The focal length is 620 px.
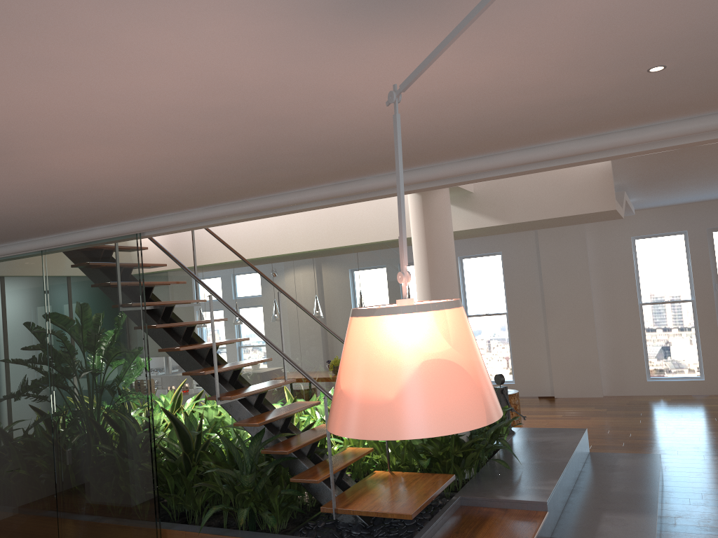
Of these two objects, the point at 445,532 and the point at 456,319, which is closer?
the point at 456,319

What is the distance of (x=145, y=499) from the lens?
3.95m

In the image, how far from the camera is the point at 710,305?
8720 millimetres

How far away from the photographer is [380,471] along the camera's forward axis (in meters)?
4.31

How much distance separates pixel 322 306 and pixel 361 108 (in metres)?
4.31

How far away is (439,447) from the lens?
14.3ft

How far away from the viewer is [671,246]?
29.7 feet

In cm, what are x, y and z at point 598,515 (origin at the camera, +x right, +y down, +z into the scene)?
(160, 166, 417)

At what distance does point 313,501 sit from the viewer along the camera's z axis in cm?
440

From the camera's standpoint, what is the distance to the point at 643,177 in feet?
20.3

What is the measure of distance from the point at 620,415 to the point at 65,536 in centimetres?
643

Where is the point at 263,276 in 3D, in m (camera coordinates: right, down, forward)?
(-0.73, 0.06, 4.80)

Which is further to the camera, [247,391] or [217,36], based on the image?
[247,391]

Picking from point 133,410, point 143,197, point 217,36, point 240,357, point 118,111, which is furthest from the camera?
point 240,357

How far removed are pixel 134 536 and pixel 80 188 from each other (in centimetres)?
238

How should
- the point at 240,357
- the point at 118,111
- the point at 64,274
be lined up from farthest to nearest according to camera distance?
the point at 240,357 → the point at 64,274 → the point at 118,111

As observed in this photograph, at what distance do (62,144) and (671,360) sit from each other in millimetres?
8992

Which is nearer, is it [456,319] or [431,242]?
[456,319]

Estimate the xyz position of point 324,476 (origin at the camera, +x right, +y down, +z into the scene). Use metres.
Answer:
(-0.21, 1.25, 3.76)

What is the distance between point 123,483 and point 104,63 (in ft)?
10.8

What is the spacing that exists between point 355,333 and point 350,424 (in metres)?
0.17

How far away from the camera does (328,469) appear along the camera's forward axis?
3892 mm

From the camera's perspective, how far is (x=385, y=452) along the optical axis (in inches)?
180
